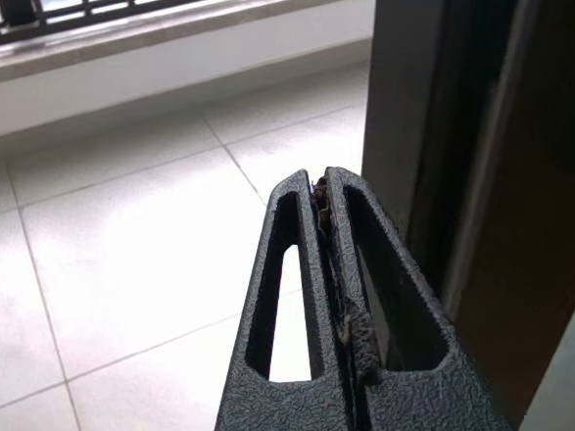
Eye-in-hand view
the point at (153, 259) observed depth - 1.381 m
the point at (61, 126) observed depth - 1.629 m
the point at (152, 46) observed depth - 1.600 m
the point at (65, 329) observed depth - 1.259 m
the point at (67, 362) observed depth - 1.210 m
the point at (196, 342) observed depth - 1.249 m
